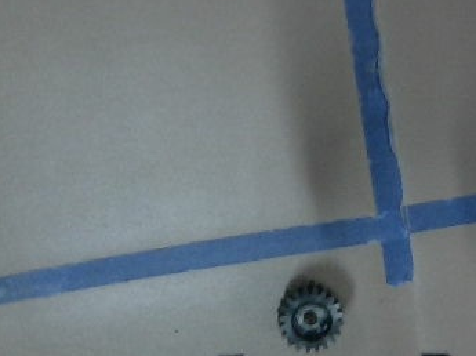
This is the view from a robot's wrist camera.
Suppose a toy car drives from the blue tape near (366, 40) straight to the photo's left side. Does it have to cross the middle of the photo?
yes

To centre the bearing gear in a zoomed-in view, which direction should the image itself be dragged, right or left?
left

